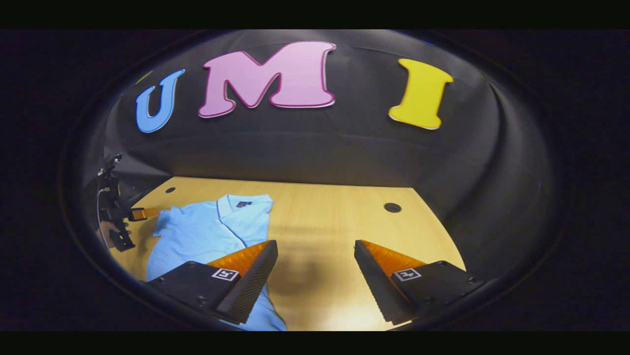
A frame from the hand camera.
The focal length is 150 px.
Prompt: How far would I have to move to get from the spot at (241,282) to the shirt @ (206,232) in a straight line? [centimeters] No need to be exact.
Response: The spot at (241,282) and the shirt @ (206,232) are 33 cm apart.

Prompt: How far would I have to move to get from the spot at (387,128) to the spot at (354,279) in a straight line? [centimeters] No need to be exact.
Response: The spot at (387,128) and the spot at (354,279) are 42 cm apart.

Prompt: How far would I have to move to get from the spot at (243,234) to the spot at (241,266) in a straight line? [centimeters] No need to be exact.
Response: The spot at (243,234) and the spot at (241,266) are 26 cm apart.

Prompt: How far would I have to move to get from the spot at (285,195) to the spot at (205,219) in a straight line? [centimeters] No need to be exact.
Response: The spot at (285,195) and the spot at (205,219) are 27 cm apart.

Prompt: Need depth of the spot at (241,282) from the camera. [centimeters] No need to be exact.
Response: The spot at (241,282) sits 6 cm from the camera.

